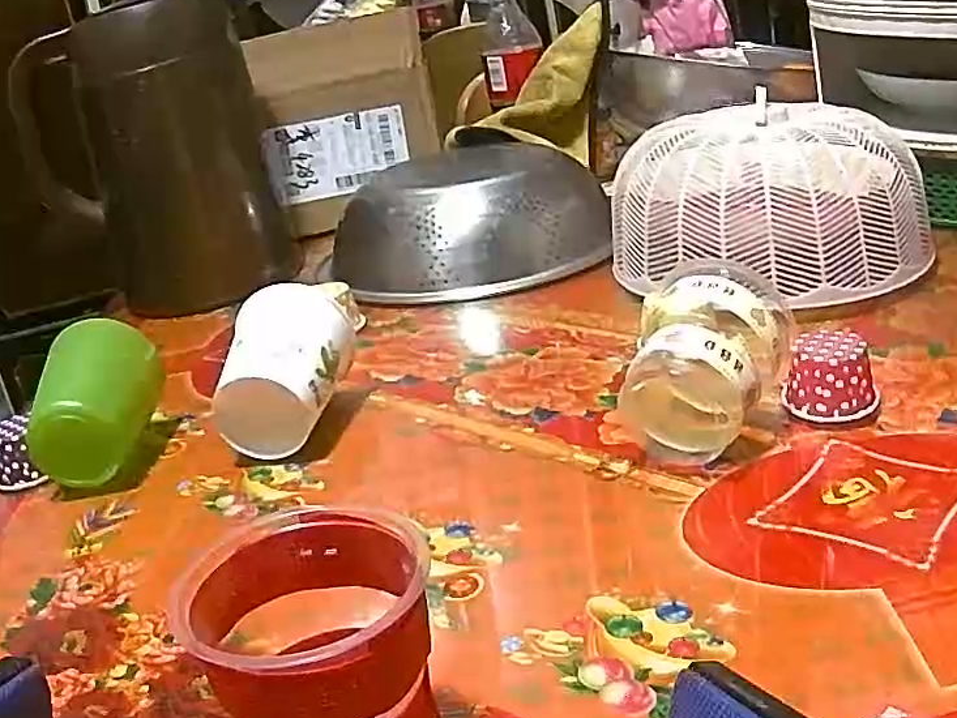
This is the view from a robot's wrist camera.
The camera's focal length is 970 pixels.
Q1. Working up from the photo's lower edge, would the brown jug at [146, 75] be met later than the white paper cup at [291, 346]?
A1. Yes

Q2. Is the claim 'the white paper cup at [291, 346] is not on the left side of the photo' correct?
A2. No

Q3. From the camera's view, which side of the white paper cup at [291, 346] faces away from the brown jug at [146, 75], left or right, so a sideways reach there won't hit the brown jug at [146, 75]?
A3. Right

